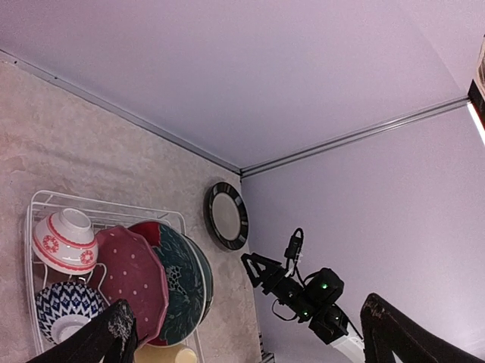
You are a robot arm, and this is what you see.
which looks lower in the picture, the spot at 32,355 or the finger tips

In the picture, the spot at 32,355 appears lower than the finger tips.

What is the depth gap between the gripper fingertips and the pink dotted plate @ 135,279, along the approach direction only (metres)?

It's 0.201 metres.

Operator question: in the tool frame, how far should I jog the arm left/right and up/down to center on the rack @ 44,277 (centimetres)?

Move the gripper 26.9 centimetres left and 15.0 centimetres down.

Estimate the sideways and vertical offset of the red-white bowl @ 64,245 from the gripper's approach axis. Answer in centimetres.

Go 23.7 centimetres left and 11.8 centimetres down.

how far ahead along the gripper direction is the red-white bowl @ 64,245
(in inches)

Looks like 6.6 inches.

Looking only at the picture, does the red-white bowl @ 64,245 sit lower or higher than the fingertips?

The red-white bowl @ 64,245 is higher in the picture.

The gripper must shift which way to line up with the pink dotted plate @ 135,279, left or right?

The answer is left.

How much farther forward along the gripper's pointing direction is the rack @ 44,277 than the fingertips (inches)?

5.1 inches forward.

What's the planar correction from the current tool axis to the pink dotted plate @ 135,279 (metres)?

Move 0.163 metres left and 0.205 metres down.

